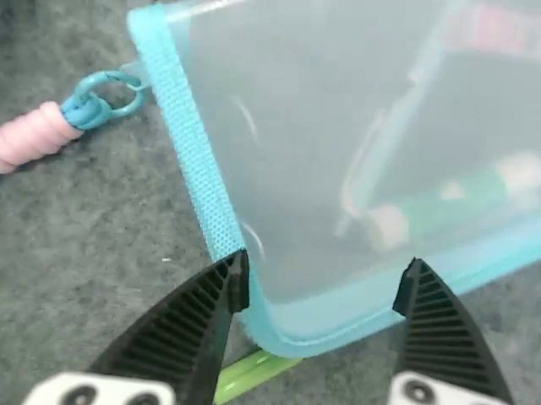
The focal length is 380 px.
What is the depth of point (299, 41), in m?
0.157
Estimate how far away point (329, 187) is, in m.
0.164
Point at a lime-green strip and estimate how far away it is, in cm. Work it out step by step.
Location: (254, 371)
Endpoints: (246, 357), (261, 384)
Size in the image = √((261 − 246)² + (384 − 357)²) = 31 px
Actual size ≈ 1.3 cm
Distance = focal length × actual size / size in the image = 380 × 1.3 / 31 = 15.9 cm
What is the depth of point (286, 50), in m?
0.156
